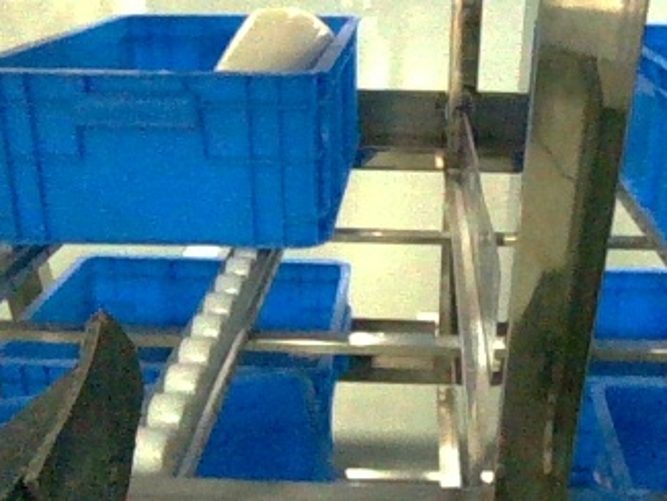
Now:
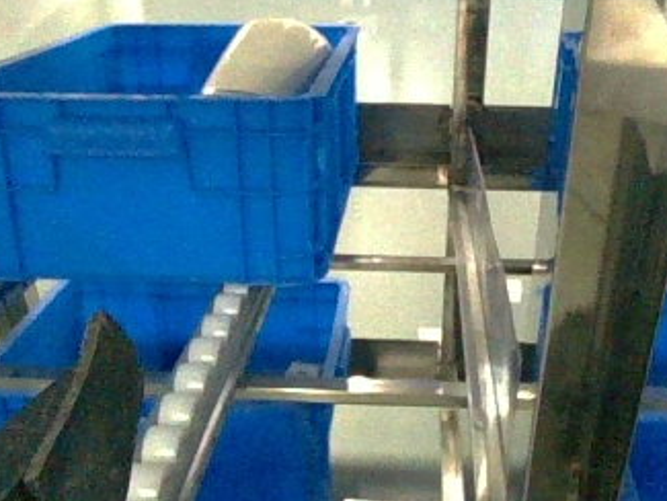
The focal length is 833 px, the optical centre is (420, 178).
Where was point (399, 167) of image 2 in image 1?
[397, 151]
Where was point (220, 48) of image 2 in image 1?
[228, 35]
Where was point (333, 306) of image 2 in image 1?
[334, 287]
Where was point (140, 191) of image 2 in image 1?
[158, 161]
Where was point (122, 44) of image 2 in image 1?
[135, 33]
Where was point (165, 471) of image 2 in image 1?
[185, 402]
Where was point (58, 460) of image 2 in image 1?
on the gripper
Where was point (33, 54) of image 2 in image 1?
[54, 40]
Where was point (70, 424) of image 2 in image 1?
on the gripper
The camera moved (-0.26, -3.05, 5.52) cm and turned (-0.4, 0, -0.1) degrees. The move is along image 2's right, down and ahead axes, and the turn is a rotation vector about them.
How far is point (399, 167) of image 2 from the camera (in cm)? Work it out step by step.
In image 1: (397, 151)
Lens distortion: small
Without the rotation = (397, 151) rotated by (0.4, 0, 0.1) degrees = (397, 145)
Parallax in y = 145 − 167 = -22 px
Pixels from centre = 145 − 178 = -33 px
Depth = (focal length × move down − pixels from centre × move ahead) / parallax = (833 × (-3.05) − (-33) × 5.52) / (-22) = (-2540.65 − (-182.16)) / (-22) = -2358.49 / (-22) = 107.2 cm
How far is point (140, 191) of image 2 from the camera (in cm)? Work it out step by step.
In image 1: (158, 161)
Lens distortion: small
Without the rotation = (158, 161) rotated by (0.4, 0, 0.1) degrees = (158, 155)
Parallax in y = 155 − 191 = -36 px
Pixels from centre = 155 − 178 = -23 px
Depth = (focal length × move down − pixels from centre × move ahead) / parallax = (833 × (-3.05) − (-23) × 5.52) / (-36) = (-2540.65 − (-126.96)) / (-36) = -2413.69 / (-36) = 67.0 cm
